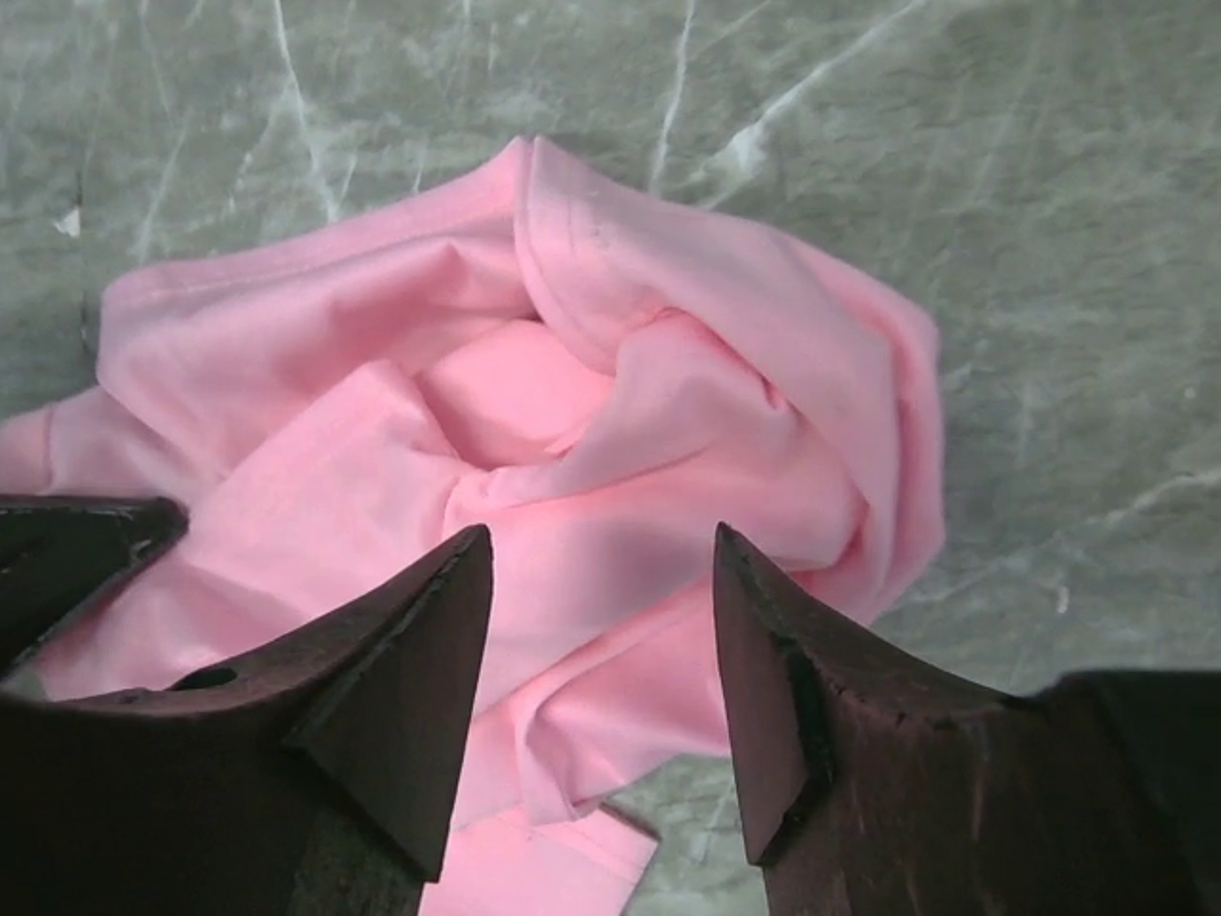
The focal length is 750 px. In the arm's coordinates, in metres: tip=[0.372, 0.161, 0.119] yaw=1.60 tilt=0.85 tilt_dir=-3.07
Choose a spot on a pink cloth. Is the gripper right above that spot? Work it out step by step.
Pink cloth: pixel (569, 361)
Going straight down, the gripper lands at: (617, 518)
Offset right in the image ≈ -0.017 m
Offset up in the image ≈ 0.046 m
Image right, in the arm's axes = (cos(yaw), sin(yaw)) = (cos(1.60), sin(1.60)) = (-0.029, 1.000)
Image up, in the arm's axes = (-sin(yaw), cos(yaw)) = (-1.000, -0.029)
Move = offset right × image right + offset up × image up = -0.017 × (-0.029, 1.000) + 0.046 × (-1.000, -0.029) = (-0.046, -0.018) m
Target = tip + move = (0.372, 0.161) + (-0.046, -0.018) = (0.326, 0.143) m
Length of the move = √((-0.046)² + (-0.018)²) = 0.049 m
Lined up (within 0.02 m)? 0.049 ≥ 0.02, so no
